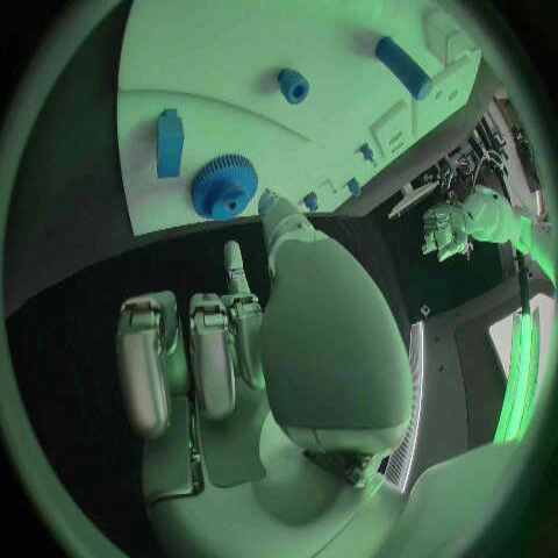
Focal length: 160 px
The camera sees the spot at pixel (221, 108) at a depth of 0.07 m.
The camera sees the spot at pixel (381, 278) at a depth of 1.49 m.
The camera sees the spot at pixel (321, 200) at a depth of 0.27 m.
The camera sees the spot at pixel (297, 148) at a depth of 0.13 m.
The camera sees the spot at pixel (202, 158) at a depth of 0.10 m.
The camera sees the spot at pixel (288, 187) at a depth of 0.19 m.
